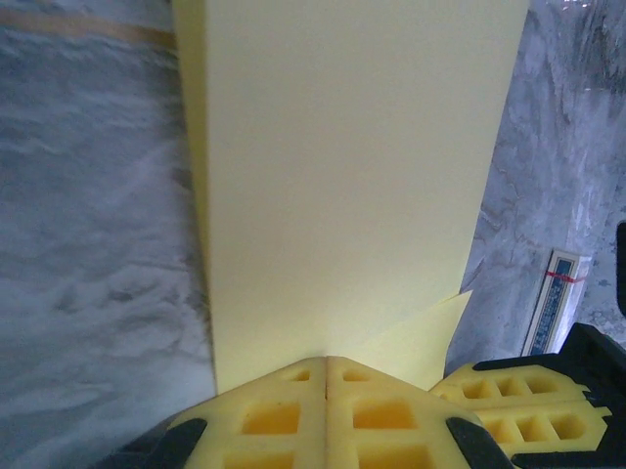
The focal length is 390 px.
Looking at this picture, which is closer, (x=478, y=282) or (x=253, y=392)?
(x=253, y=392)

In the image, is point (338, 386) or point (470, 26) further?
point (470, 26)

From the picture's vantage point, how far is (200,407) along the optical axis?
2.64 inches

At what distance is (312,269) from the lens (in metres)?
0.080

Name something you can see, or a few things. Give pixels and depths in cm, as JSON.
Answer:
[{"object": "marbled table", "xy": [88, 244], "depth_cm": 4.9}]

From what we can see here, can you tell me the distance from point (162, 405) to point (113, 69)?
0.052m

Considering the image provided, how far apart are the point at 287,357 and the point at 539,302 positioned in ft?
0.872

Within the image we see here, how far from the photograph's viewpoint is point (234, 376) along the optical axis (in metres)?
0.073

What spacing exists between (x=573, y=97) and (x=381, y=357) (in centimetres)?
19.7

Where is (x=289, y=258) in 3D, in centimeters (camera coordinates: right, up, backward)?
(-0.6, -0.5, -7.5)

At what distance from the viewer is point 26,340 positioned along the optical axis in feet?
0.153

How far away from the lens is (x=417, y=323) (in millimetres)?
128

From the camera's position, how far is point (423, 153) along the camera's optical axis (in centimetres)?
10.1

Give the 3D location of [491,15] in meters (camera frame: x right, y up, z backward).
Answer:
(0.051, 0.065, -0.111)

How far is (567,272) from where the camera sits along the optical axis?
0.273 meters

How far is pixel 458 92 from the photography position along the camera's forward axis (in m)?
0.108

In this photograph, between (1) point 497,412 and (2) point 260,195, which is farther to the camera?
(1) point 497,412

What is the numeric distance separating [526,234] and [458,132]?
0.128 m
